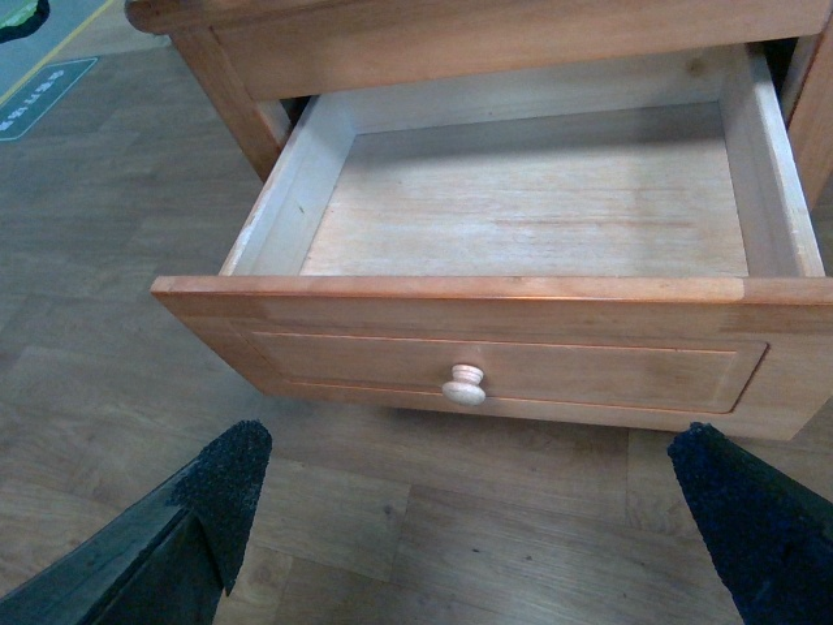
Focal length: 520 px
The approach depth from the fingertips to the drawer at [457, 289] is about 152 millimeters.
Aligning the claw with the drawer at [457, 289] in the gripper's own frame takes 11 millimeters right and 45 millimeters down.
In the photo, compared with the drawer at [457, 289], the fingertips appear lower.
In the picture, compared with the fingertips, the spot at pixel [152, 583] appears lower.
